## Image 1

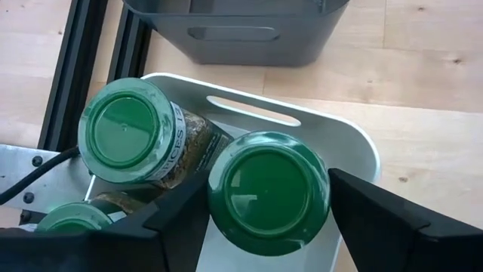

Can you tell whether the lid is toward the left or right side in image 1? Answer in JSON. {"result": "left"}
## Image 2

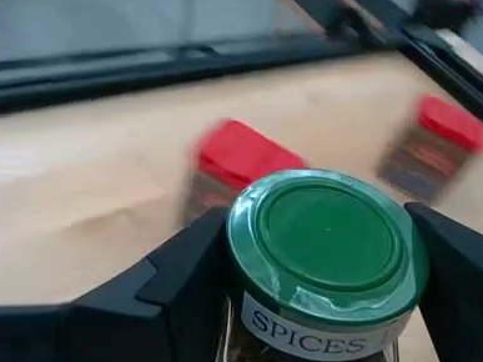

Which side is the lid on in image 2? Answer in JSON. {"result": "right"}
